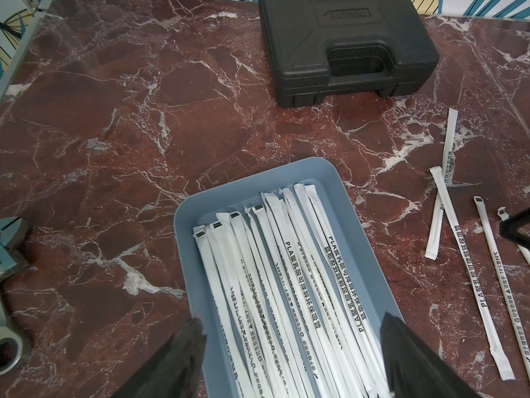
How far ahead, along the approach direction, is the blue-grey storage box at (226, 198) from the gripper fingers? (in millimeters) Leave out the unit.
177
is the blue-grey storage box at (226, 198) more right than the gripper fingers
no
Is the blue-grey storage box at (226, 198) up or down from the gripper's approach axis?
down
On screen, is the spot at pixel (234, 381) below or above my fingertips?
below
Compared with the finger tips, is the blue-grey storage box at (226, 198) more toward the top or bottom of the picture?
top
